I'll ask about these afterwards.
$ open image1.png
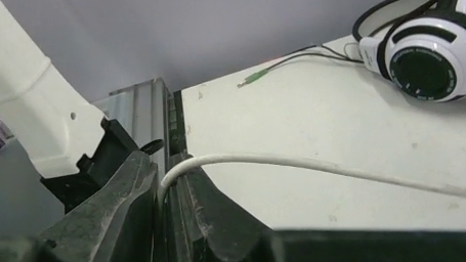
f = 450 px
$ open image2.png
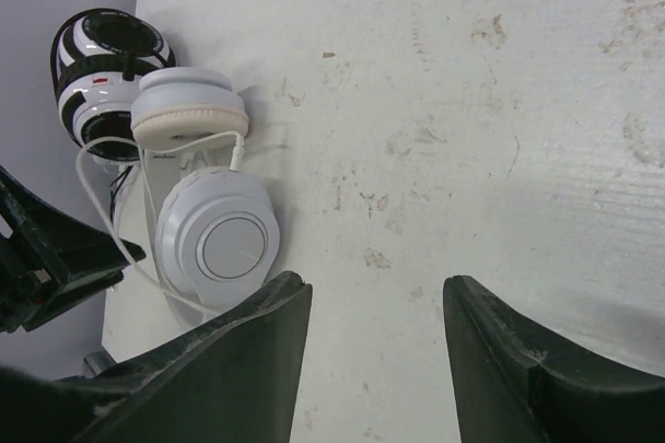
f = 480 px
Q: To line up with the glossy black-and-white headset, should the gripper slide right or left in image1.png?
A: right
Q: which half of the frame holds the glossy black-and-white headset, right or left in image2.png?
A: left
